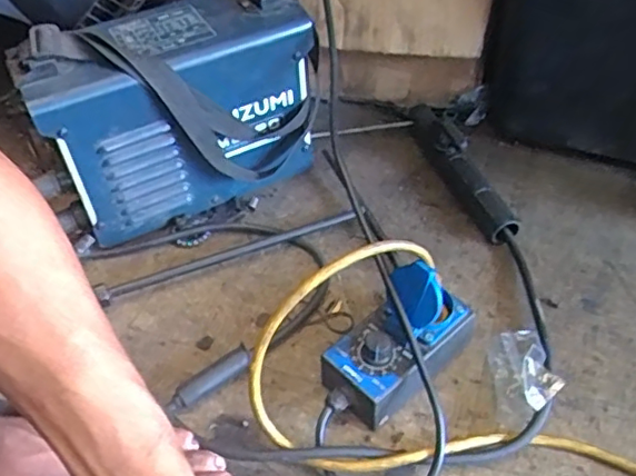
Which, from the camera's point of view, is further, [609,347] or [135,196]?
[135,196]

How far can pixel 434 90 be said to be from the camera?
0.736 meters

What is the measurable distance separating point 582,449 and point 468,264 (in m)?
0.197

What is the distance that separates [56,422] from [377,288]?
0.341m

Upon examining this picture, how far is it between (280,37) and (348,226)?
0.190 m

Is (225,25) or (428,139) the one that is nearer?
(225,25)

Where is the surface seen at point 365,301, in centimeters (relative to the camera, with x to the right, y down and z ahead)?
(4.3, 5.8, 58.2)

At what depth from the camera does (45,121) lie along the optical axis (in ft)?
1.760

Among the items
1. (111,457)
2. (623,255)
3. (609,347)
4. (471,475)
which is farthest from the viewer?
(623,255)

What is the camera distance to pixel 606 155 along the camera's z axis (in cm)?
68.4

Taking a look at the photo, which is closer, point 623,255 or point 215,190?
point 623,255

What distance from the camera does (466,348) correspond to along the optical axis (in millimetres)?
545

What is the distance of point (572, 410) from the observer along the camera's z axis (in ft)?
1.644

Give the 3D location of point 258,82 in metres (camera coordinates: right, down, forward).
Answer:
(-0.057, -0.148, 0.611)

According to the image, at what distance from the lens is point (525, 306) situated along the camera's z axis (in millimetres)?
570

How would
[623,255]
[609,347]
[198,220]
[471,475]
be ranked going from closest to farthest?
[471,475]
[609,347]
[623,255]
[198,220]

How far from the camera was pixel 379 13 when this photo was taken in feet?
2.163

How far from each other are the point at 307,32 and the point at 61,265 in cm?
36.6

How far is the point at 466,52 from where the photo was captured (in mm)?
654

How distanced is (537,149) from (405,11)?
0.210 metres

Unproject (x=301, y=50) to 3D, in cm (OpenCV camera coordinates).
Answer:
(-1.5, -17.6, 60.5)

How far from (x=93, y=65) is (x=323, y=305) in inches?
11.40

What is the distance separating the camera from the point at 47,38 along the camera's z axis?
54.9 centimetres
